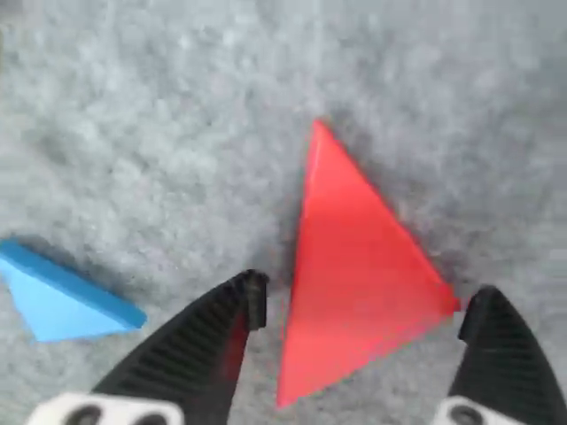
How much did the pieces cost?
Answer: Can't tell from the photo.
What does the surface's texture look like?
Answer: It has a mottled, speckled look, like stone or concrete.
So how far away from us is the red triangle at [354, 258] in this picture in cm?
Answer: 11.1 cm
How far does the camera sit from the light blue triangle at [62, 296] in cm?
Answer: 12.0 cm
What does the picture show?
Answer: Two black gripper fingers are on either side of a red triangular piece on a grey surface, with a blue piece to the left.
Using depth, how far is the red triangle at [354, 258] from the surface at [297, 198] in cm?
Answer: 2.3 cm
